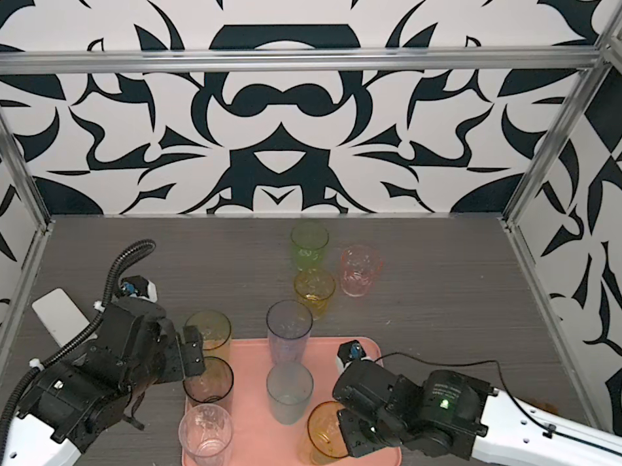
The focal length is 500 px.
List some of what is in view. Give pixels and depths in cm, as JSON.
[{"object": "clear tall glass", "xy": [206, 429], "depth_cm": 82.8}, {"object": "green short glass", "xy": [310, 238], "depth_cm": 107.7}]
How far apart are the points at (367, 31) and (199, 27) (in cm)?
31.7
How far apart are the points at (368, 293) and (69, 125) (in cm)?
75.6
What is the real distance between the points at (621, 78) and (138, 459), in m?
1.09
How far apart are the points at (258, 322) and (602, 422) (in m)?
0.70
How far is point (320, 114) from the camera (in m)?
1.08
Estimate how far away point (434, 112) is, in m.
1.07
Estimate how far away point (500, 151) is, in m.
1.15
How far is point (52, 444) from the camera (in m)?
0.46
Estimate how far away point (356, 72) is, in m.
0.99
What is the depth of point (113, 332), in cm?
53.6
